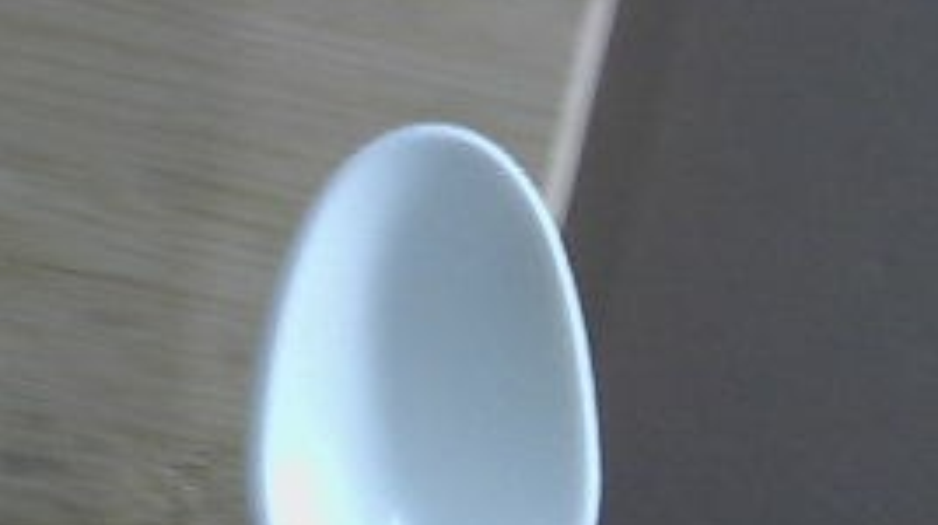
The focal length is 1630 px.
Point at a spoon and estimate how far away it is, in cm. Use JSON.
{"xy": [425, 446], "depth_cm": 15.6}
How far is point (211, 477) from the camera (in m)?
0.249
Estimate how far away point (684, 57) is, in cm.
26.3
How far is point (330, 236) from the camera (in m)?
0.161
